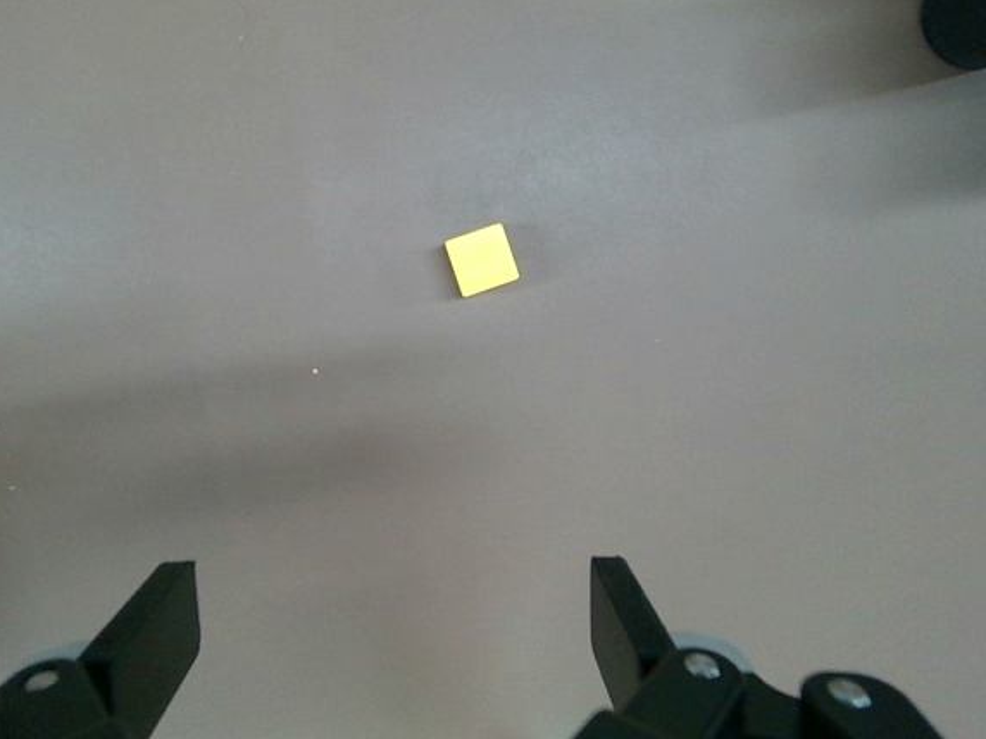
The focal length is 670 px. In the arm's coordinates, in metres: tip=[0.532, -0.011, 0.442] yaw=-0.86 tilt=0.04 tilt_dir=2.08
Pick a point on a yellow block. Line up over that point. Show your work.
Yellow block: pixel (481, 257)
Where the gripper would land: (442, 341)
Gap right in the image ≈ 0.034 m
Gap up in the image ≈ 0.075 m
Image right, in the arm's axes = (cos(yaw), sin(yaw)) = (cos(-0.86), sin(-0.86)) = (0.652, -0.758)
Image up, in the arm's axes = (-sin(yaw), cos(yaw)) = (0.758, 0.652)
Move = gap right * image right + gap up * image up = 0.034 * (0.652, -0.758) + 0.075 * (0.758, 0.652) = (0.079, 0.023) m
Target = tip + move = (0.532, -0.011) + (0.079, 0.023) = (0.611, 0.012) m
Distance to move = sqrt(0.079^2 + 0.023^2) = 0.082 m
Already lined up (within 0.02 m)? 0.082 >= 0.02, so no
